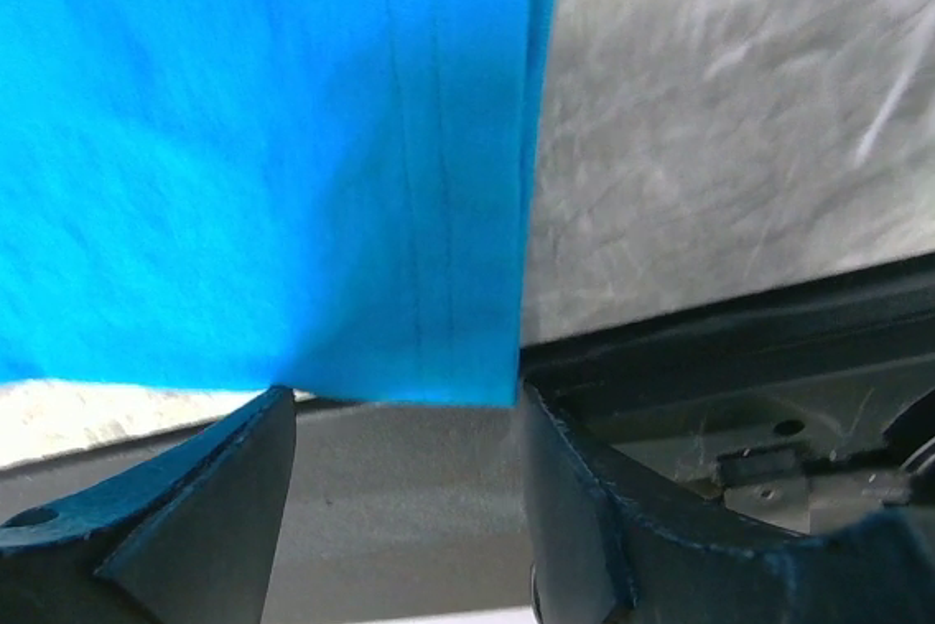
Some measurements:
To be in line with the blue cloth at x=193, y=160, the fingertips should slide 3.5cm to the left.
